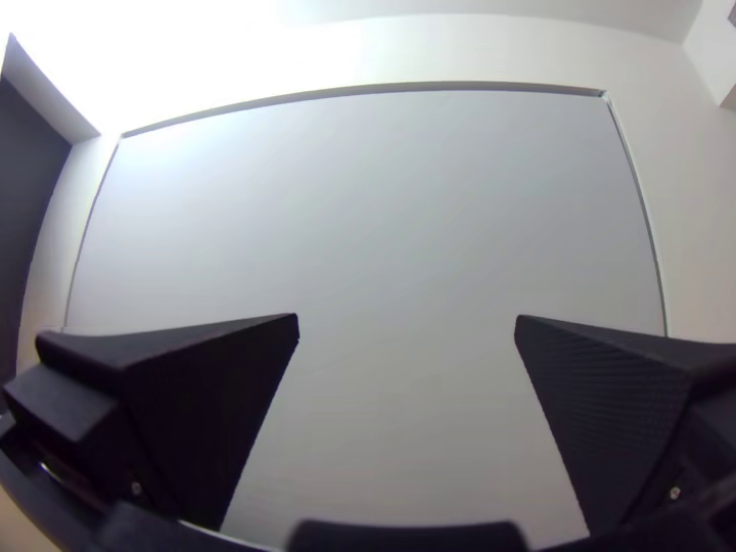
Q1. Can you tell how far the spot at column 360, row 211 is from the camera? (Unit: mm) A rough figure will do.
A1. 826mm or so.

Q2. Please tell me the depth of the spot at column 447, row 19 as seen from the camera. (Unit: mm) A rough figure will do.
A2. Looks like 990mm.

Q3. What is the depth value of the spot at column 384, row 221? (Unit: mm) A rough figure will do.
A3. Estimated at 807mm.

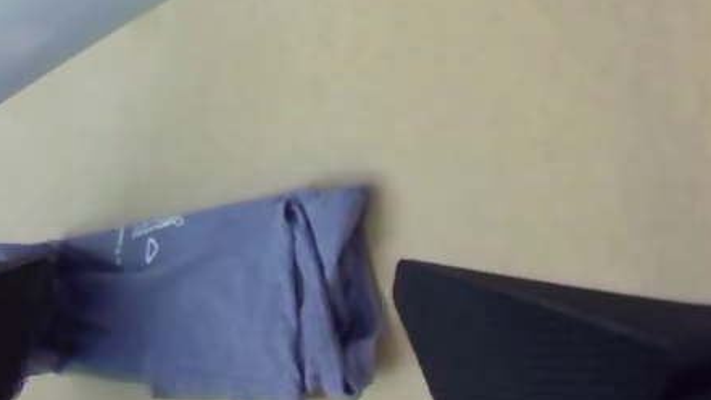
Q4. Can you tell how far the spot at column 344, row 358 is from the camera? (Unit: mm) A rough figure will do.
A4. 377mm or so.

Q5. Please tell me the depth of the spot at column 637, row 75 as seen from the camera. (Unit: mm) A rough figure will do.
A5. Looks like 324mm.

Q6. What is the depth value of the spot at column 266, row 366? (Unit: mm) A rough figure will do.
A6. Estimated at 411mm.

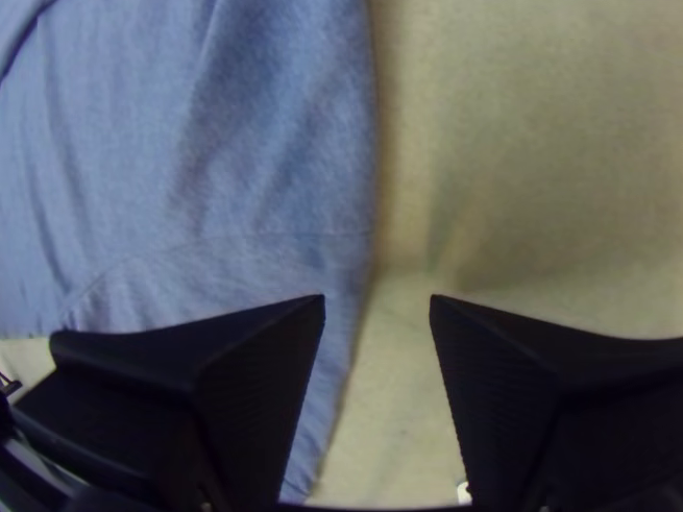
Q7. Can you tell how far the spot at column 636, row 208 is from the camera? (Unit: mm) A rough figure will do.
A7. 92mm or so.

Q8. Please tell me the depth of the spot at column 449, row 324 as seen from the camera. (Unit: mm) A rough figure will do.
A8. Looks like 90mm.

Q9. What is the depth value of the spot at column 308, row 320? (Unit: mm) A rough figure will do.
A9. Estimated at 95mm.

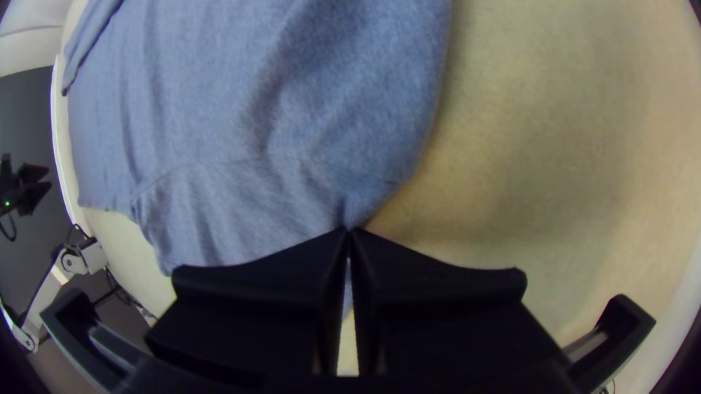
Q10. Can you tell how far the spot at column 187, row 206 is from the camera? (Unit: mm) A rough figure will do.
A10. 138mm or so.

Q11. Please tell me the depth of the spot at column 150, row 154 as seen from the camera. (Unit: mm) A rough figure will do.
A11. Looks like 141mm.

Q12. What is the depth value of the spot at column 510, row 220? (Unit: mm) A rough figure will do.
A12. Estimated at 92mm.

